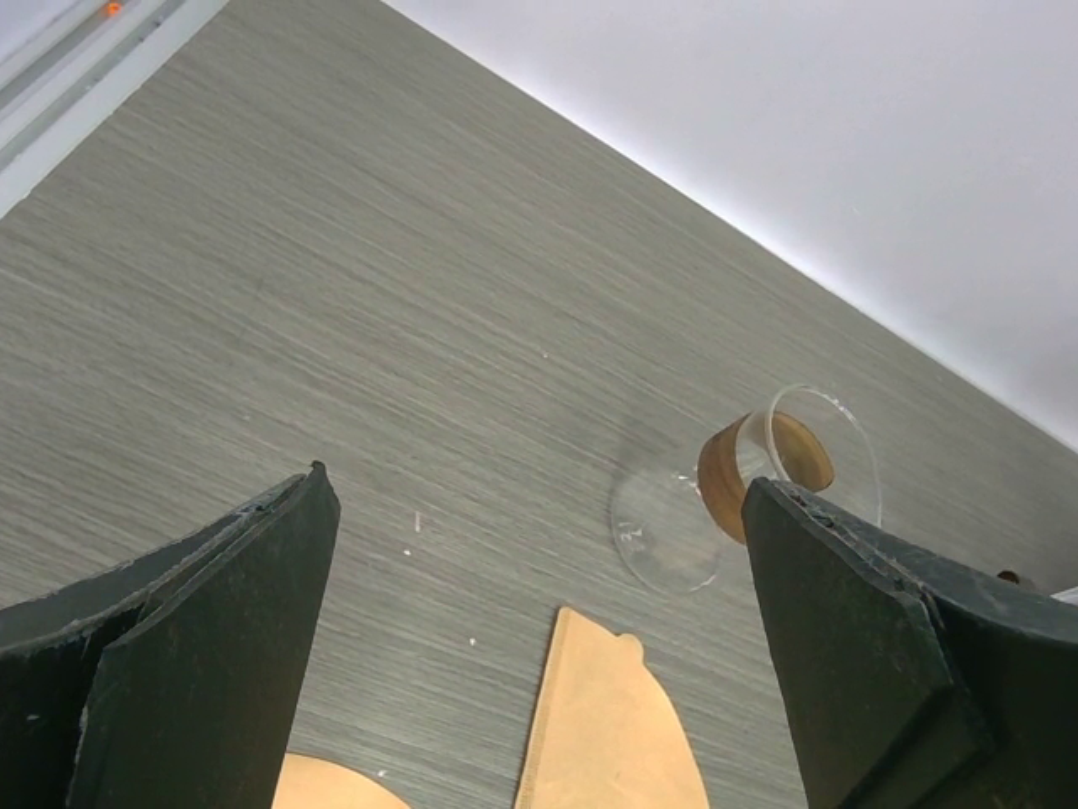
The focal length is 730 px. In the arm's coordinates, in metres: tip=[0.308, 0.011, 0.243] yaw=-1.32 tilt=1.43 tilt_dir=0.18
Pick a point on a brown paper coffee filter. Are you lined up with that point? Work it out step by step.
Brown paper coffee filter: pixel (610, 754)
Where the gripper would land, going straight down: (308, 685)
Gap right in the picture: about 0.158 m
Gap up in the picture: about -0.022 m
Picture right, in the arm's axes = (cos(yaw), sin(yaw)) = (cos(-1.32), sin(-1.32)) = (0.248, -0.969)
Picture up, in the arm's axes = (-sin(yaw), cos(yaw)) = (0.969, 0.248)
Move = gap right * picture right + gap up * picture up = 0.158 * (0.248, -0.969) + (-0.022) * (0.969, 0.248) = (0.018, -0.159) m
Goal = tip + move = (0.308, 0.011) + (0.018, -0.159) = (0.326, -0.148) m
Distance to move = sqrt(0.018^2 + (-0.159)^2) = 0.160 m
Lined up (within 0.02 m)? 0.160 >= 0.02, so no
